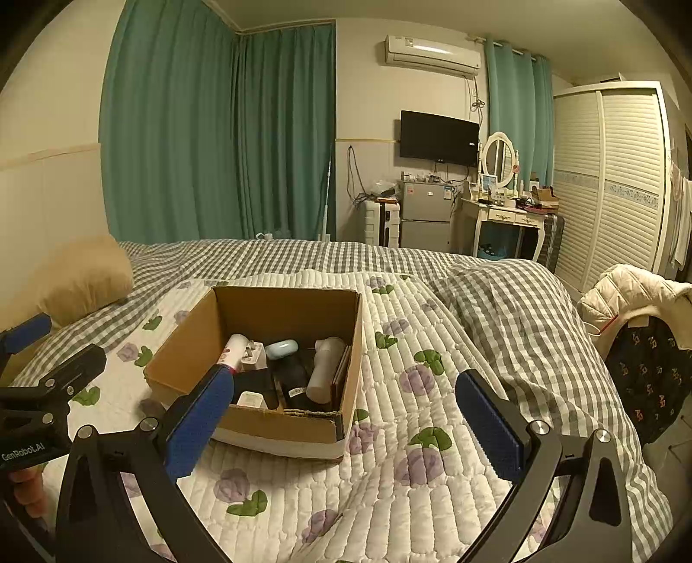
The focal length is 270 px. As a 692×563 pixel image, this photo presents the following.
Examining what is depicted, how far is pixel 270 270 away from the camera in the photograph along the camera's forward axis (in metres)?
0.621

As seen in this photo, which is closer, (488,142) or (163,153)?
(163,153)

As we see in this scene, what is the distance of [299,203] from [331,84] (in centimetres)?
121.0

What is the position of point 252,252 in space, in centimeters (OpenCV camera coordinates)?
(-26.4, -10.9, 71.8)

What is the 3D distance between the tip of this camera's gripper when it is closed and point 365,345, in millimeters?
280

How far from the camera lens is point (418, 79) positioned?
5.952ft

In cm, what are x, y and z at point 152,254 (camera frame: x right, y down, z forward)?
(-62.8, -11.7, 69.5)

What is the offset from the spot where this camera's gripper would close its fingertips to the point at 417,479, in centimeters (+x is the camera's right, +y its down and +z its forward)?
(5.7, 11.6, 4.3)

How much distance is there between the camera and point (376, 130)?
2.066 meters

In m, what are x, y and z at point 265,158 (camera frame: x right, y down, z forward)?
(-0.758, -1.248, 2.218)

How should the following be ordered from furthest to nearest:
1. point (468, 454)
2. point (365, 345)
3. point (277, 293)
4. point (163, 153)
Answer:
point (163, 153) > point (365, 345) > point (277, 293) > point (468, 454)

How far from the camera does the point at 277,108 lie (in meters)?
2.011

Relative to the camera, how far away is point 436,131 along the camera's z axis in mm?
1966

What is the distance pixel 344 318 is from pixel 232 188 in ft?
7.554

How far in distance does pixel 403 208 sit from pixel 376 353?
179.1 centimetres

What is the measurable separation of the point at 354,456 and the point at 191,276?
0.555 metres

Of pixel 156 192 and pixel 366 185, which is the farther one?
pixel 366 185

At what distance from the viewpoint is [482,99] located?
6.060ft

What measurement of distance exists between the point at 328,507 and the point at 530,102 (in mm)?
3205

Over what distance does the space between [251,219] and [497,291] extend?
97.79 inches

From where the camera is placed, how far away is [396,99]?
191.8 centimetres

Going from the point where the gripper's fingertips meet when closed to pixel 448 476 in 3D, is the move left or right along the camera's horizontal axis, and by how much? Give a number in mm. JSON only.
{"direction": "right", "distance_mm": 78}

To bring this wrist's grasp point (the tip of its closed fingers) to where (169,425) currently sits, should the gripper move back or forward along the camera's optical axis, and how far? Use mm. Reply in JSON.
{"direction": "back", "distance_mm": 71}

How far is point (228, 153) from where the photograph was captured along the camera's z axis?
2010 millimetres

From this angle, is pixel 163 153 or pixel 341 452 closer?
pixel 341 452

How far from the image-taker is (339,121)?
2.060 metres

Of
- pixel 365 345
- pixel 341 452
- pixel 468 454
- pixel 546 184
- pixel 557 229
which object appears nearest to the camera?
pixel 468 454
